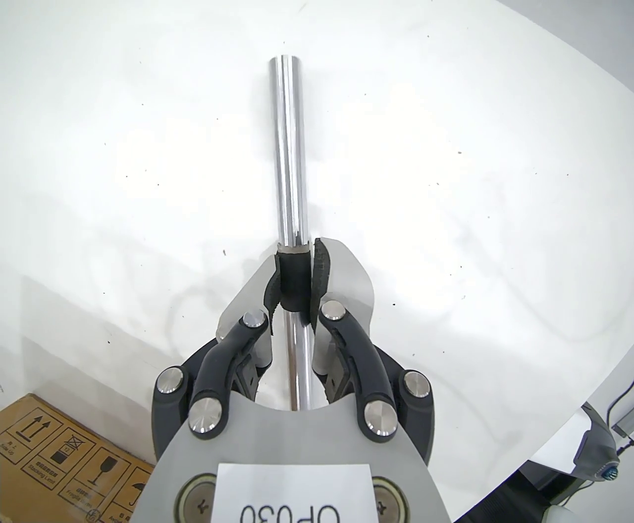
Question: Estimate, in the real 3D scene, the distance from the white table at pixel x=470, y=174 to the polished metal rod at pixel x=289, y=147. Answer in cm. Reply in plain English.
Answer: The Euclidean distance from the white table at pixel x=470, y=174 to the polished metal rod at pixel x=289, y=147 measures 9.3 centimeters.

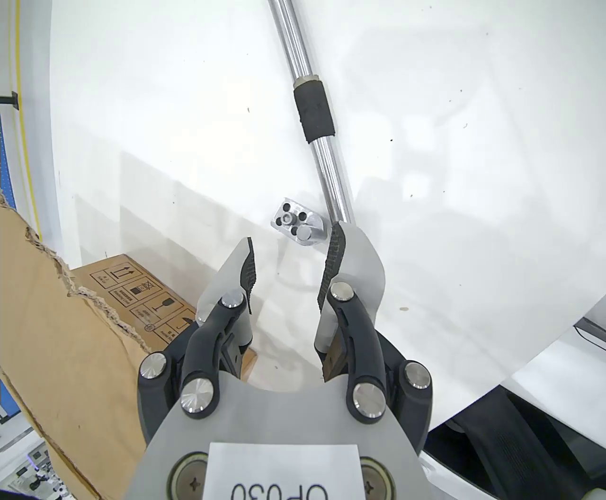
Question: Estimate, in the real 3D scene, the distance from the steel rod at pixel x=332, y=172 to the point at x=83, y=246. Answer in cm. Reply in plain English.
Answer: The Euclidean distance from the steel rod at pixel x=332, y=172 to the point at x=83, y=246 measures 44.3 centimeters.

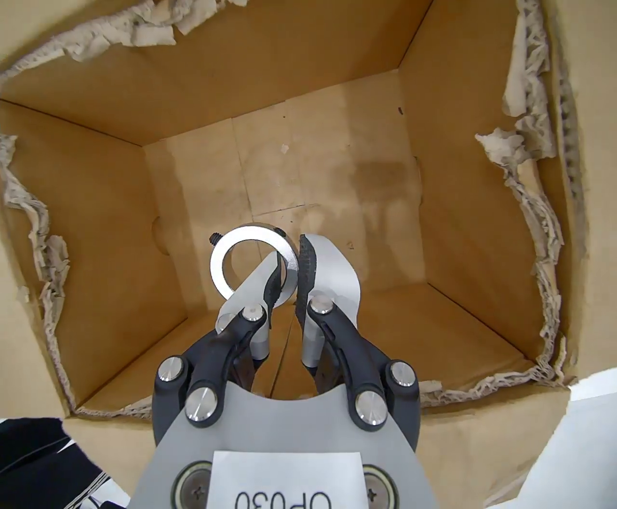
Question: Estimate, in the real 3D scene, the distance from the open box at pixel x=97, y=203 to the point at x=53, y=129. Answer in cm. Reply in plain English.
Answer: The Euclidean distance from the open box at pixel x=97, y=203 to the point at x=53, y=129 measures 6.7 centimeters.

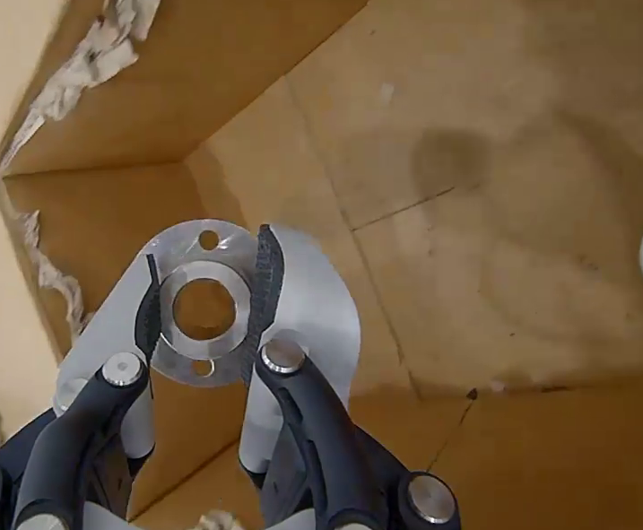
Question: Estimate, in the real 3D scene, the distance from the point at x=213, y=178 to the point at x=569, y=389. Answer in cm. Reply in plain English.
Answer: The Euclidean distance from the point at x=213, y=178 to the point at x=569, y=389 measures 26.1 centimeters.

